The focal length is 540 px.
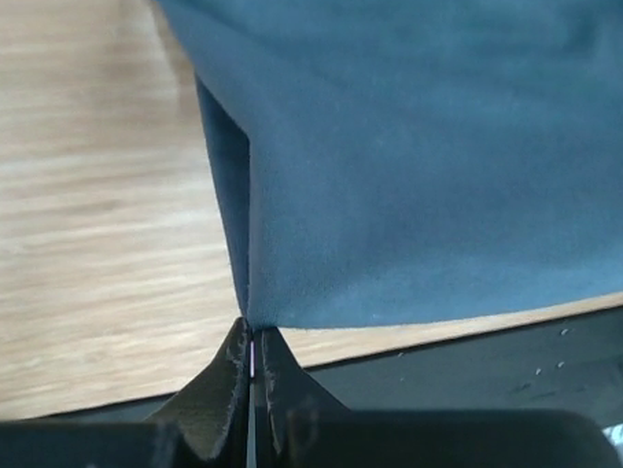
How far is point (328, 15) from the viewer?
0.26 meters

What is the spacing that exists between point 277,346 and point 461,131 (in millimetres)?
179

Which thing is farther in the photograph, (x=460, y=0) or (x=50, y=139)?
(x=460, y=0)

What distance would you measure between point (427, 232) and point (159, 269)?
13.4 centimetres

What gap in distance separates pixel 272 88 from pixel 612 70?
0.598 ft

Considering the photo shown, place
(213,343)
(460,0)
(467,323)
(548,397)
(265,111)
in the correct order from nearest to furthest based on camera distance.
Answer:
(265,111) < (460,0) < (213,343) < (467,323) < (548,397)

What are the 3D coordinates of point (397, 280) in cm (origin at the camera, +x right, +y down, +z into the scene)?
(3.5, 2.0, 22.6)

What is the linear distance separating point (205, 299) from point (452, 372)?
175mm

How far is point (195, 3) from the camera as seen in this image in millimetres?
235

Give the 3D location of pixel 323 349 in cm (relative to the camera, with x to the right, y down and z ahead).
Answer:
(0.7, 6.9, 32.1)

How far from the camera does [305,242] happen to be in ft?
0.72

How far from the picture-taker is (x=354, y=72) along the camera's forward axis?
0.26m

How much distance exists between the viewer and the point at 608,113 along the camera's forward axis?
0.29m

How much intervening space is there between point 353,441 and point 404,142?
23.0cm

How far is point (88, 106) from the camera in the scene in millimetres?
236

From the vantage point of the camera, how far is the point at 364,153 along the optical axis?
0.24m

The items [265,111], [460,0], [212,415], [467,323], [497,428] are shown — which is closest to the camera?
[497,428]

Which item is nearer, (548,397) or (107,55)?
(107,55)

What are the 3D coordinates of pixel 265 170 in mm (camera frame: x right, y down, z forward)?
(-18, -25, 214)

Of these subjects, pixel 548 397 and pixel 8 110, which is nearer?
pixel 8 110

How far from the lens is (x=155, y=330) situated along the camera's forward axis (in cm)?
28.2

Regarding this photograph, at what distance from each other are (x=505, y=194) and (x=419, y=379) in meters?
0.15

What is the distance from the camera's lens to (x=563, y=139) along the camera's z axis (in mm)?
276
